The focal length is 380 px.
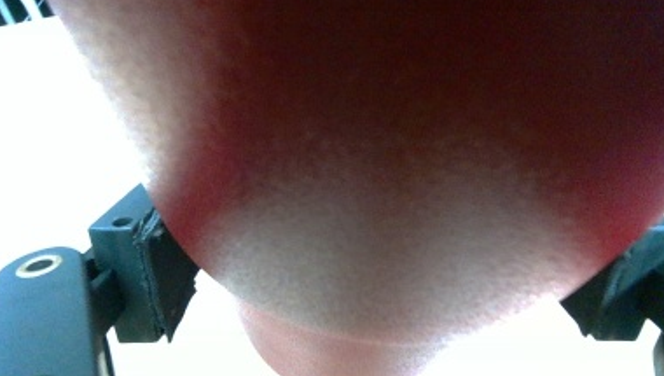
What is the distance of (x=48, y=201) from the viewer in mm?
212

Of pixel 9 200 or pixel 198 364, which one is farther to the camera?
pixel 9 200

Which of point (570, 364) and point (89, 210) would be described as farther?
point (89, 210)

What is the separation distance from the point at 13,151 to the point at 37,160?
0.021m

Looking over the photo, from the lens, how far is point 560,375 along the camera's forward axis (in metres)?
0.161

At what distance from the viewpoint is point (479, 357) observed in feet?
0.540

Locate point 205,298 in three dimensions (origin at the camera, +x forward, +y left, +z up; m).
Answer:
(0.178, 0.059, -0.051)

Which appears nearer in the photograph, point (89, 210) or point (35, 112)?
point (89, 210)

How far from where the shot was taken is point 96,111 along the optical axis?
0.882ft

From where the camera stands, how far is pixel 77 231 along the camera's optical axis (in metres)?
0.198

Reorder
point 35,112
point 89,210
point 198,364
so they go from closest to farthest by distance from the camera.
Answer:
point 198,364 → point 89,210 → point 35,112

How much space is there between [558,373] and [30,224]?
0.266m

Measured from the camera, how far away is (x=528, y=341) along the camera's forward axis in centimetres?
17.1

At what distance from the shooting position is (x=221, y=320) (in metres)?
0.170

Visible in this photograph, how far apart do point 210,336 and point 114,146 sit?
149 mm

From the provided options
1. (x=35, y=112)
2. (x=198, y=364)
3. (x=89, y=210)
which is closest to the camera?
(x=198, y=364)

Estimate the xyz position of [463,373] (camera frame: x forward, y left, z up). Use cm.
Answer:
(16.0, -5.6, -7.8)

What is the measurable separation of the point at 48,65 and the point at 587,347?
0.414 m

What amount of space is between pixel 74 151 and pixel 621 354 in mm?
317

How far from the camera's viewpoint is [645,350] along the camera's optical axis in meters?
0.171

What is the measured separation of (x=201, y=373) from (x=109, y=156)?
15.3 centimetres

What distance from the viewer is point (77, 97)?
28.0 centimetres

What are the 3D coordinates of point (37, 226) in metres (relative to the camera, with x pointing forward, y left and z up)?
(0.200, 0.155, -0.020)
